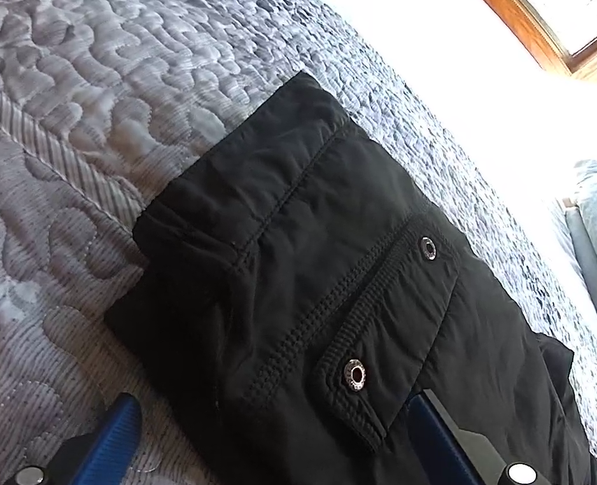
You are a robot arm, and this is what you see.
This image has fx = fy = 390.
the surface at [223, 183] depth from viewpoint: 13.5 centimeters.
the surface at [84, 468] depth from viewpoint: 6.6 centimeters.
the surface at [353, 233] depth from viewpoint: 16.6 centimeters.
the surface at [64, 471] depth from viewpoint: 6.3 centimeters.
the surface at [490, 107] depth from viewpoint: 133.9 centimeters.
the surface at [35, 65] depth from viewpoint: 15.3 centimeters.
